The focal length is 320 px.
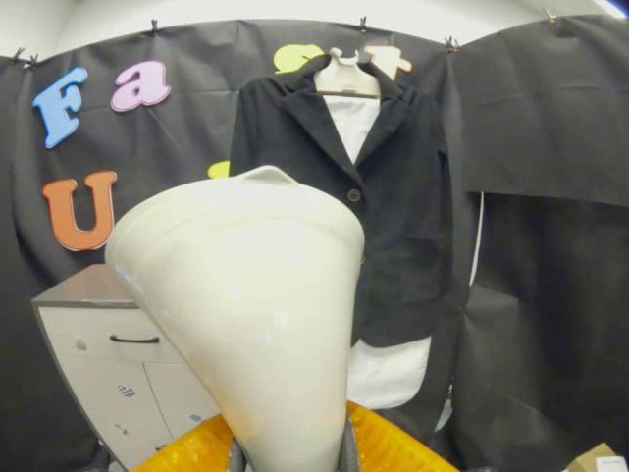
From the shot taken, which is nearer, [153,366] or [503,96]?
[153,366]

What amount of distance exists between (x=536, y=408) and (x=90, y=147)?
5.619 feet

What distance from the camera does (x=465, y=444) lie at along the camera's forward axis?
3.072 ft

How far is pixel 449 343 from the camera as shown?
3.602 feet

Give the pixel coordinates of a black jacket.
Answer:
(393, 207)

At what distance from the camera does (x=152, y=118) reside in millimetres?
768

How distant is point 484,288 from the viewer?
1.037 metres

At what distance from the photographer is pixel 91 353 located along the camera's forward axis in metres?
0.497

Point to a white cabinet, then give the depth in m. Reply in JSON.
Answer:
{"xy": [131, 373], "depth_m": 0.523}

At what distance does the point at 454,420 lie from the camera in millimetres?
1044

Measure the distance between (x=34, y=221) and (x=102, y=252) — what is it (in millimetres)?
290

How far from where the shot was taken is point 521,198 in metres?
0.842

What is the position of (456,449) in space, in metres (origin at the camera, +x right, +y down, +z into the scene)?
(0.659, 1.038, 0.967)

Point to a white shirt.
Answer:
(387,373)

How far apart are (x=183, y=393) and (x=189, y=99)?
886mm

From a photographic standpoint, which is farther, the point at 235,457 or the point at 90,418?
the point at 90,418

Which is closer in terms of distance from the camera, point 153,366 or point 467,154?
point 153,366

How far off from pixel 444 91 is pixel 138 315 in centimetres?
125.2

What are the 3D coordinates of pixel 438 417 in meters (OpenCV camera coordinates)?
(0.595, 0.930, 1.144)

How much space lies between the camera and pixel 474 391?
3.273 ft
